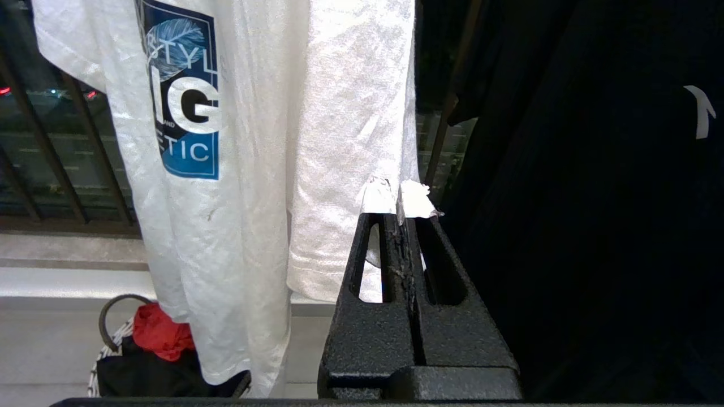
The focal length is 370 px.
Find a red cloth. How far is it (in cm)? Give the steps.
Position in the image: (162, 337)
Endpoints: (135, 315), (184, 349)
Size in pixels = √((184 - 135)² + (349 - 315)²) = 60 px
Physical size ≈ 13.4 cm
Distance = focal length × physical size / size in pixels = 370 × 13.4 / 60 = 82.6 cm
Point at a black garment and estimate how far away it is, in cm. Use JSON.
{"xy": [137, 375], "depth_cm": 75.1}
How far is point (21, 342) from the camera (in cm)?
111.1
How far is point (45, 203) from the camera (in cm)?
111.0
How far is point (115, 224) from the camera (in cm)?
116.2
